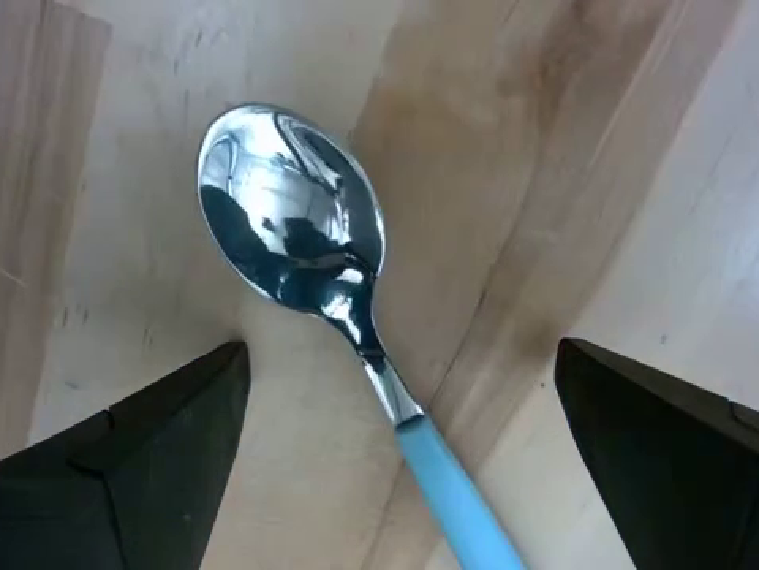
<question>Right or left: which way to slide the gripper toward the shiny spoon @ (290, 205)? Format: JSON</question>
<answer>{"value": "left"}</answer>
